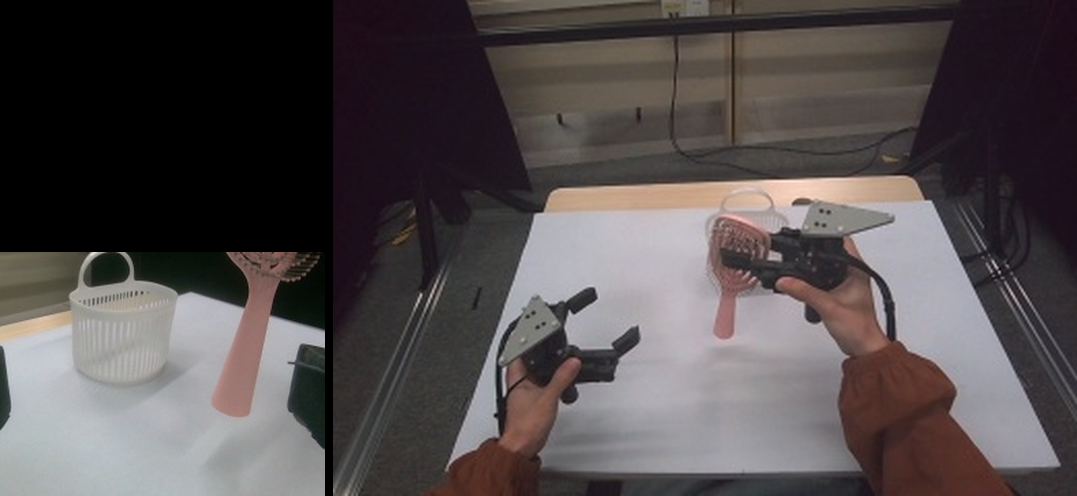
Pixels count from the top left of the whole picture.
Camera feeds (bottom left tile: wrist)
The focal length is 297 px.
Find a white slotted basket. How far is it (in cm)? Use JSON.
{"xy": [123, 334], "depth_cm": 30.9}
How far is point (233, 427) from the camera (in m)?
0.291
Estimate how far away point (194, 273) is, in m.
1.194
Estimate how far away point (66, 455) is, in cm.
24.4
